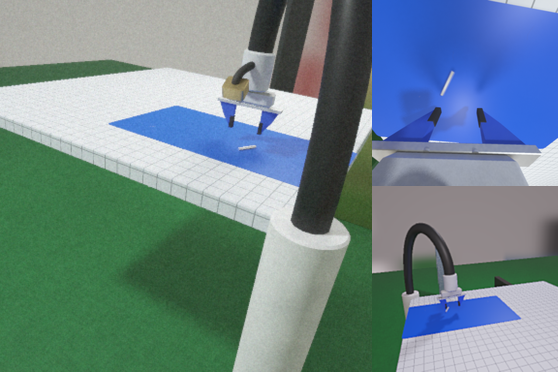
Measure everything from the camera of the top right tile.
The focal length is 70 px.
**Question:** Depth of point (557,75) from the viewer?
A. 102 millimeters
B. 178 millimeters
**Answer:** A. 102 millimeters

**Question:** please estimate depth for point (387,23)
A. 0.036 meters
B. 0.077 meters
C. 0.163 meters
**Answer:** B. 0.077 meters

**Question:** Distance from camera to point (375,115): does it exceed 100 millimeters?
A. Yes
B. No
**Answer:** A. Yes

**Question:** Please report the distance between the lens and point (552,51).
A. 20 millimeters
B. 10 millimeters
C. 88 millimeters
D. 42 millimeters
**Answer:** C. 88 millimeters

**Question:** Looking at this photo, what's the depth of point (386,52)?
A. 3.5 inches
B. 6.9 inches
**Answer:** A. 3.5 inches

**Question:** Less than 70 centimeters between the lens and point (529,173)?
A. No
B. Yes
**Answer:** B. Yes

